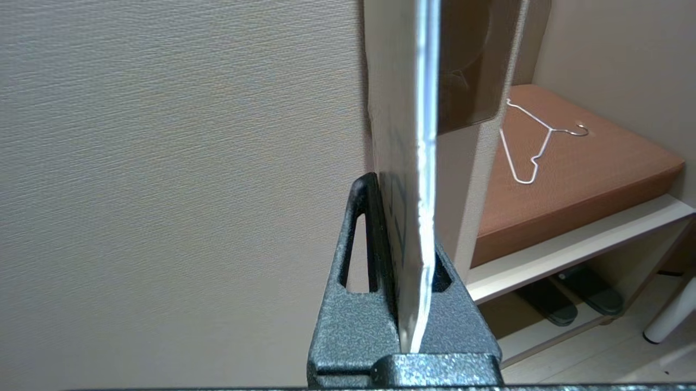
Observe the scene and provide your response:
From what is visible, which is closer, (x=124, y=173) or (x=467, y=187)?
(x=124, y=173)

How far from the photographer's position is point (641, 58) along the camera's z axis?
0.727 metres

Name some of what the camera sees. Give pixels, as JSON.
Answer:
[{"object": "sign", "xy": [426, 136]}]

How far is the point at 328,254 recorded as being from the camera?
0.817ft

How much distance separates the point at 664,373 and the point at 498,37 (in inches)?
43.84

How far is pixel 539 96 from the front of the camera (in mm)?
910

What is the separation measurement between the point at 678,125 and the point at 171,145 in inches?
36.26

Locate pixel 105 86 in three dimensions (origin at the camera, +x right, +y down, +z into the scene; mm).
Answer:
(-98, -45, 141)

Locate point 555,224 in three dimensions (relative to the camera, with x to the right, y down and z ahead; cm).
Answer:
(37.6, 4.7, 64.1)

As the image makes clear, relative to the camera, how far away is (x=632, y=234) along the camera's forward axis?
0.677 meters

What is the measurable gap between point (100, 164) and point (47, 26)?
56 millimetres

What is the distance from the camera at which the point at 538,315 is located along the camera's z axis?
36.70 inches

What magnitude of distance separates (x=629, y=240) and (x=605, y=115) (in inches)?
12.81

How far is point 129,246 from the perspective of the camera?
0.185m

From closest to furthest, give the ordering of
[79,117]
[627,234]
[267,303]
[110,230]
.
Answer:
[79,117], [110,230], [267,303], [627,234]

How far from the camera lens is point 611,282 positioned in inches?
37.28

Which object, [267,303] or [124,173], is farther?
[267,303]

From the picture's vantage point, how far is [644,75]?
0.731m
